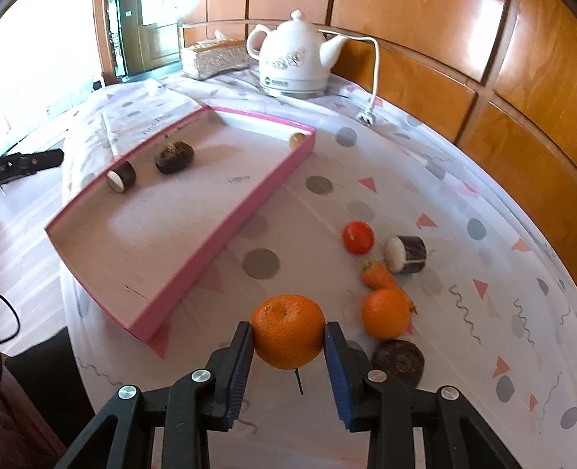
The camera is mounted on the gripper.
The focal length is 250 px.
the small carrot at 379,275 vs the dark round disc at 397,359 closest ... dark round disc
the pink tray at 228,218 vs the surface at 331,228 closest ... pink tray at 228,218
the red tomato at 358,237 depth (mm) ... 212
nearer the camera, the dark cut cylinder at 406,254 or the surface at 354,149 ... dark cut cylinder at 406,254
the surface at 156,167 range from camera (mm) ... 278
the surface at 451,346 range from camera (mm) ... 173
the surface at 366,248/the surface at 115,340 closer to camera ... surface at 115,340
straight-line distance the small carrot at 379,275 to the surface at 451,346 (mm) ... 99
